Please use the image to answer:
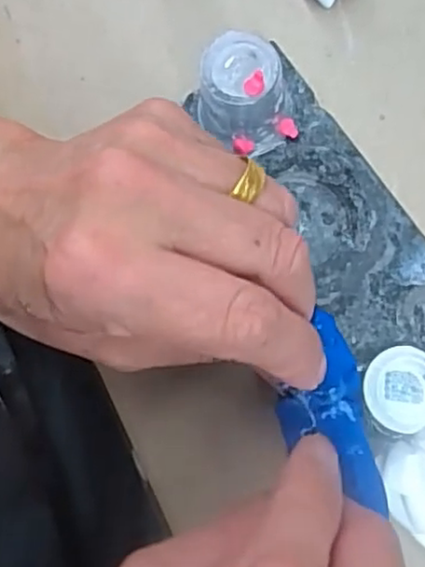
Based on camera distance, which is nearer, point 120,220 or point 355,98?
point 120,220

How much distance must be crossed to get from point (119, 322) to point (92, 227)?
0.97 inches

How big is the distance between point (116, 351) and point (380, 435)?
0.328ft

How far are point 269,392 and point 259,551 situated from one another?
0.092 metres

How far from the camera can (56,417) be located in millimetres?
293

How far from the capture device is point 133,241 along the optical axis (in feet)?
0.538

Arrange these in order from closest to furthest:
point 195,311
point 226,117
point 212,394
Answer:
point 195,311, point 226,117, point 212,394

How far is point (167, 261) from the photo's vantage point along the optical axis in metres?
0.166

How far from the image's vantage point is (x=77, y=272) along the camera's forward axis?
0.528 ft

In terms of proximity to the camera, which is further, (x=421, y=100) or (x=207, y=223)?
(x=421, y=100)

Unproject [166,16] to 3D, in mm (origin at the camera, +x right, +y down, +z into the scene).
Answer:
(-19, -113, 270)

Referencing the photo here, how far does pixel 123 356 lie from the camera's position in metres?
0.197

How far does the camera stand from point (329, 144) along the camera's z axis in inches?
9.49

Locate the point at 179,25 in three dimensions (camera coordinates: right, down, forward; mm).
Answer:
(-14, -108, 267)

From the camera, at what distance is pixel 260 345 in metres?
0.167

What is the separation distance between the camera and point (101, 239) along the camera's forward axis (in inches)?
6.36

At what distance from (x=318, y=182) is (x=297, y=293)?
7.6cm

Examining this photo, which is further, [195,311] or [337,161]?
[337,161]

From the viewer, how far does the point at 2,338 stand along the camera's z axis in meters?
0.285

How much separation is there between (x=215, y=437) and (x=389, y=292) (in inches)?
3.33

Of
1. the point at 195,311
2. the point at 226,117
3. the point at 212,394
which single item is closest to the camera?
the point at 195,311

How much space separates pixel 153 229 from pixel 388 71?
0.148 meters

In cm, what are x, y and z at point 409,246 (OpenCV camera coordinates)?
(7.2, -1.4, 23.4)
